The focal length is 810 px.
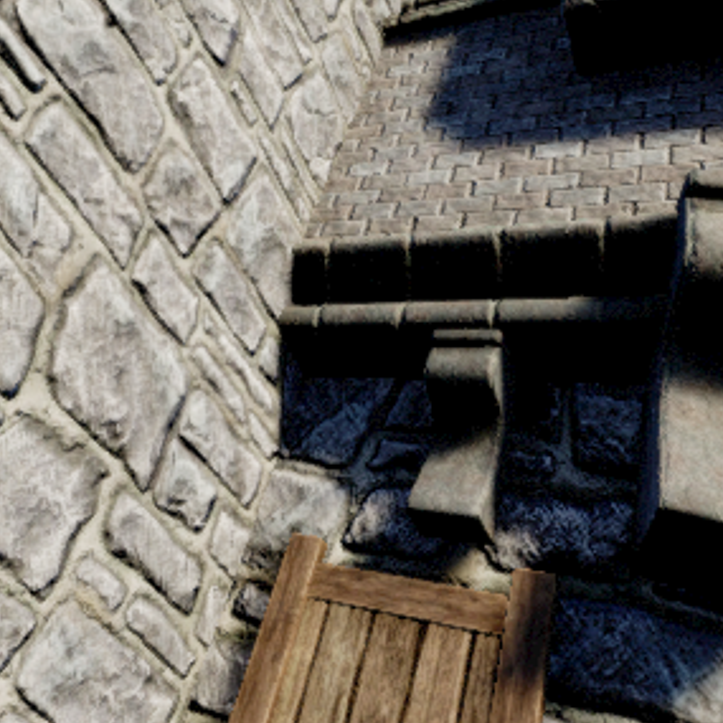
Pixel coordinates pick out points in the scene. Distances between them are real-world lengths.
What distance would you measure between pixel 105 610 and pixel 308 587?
0.94 metres

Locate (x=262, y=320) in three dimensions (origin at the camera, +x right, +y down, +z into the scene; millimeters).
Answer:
(-525, -217, 4144)

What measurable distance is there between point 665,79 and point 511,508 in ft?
7.72

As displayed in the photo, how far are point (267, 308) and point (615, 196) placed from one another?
5.70 feet

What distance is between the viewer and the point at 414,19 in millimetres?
5388

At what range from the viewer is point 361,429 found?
4.22 metres

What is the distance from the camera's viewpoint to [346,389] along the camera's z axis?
4.41 m

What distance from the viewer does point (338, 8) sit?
4903 mm

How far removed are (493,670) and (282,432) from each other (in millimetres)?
1560

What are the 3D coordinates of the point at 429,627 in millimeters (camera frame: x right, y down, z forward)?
(237, 1039, 3480)

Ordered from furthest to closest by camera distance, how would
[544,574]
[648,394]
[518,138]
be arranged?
1. [518,138]
2. [648,394]
3. [544,574]

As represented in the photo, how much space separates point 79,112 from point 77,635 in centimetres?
198

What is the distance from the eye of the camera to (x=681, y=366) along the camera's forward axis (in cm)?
339

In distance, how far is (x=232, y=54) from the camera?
12.7 feet

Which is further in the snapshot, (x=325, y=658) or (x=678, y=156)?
(x=678, y=156)

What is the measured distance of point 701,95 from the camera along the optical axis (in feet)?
13.8

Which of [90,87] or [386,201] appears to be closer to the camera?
[90,87]

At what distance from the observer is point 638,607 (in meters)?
3.31

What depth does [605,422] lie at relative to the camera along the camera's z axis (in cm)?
380

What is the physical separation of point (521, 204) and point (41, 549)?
8.93ft

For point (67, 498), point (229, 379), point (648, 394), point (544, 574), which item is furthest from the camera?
point (229, 379)

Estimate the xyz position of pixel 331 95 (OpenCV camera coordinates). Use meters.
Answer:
(-0.20, -1.62, 4.81)

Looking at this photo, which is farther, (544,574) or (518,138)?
(518,138)
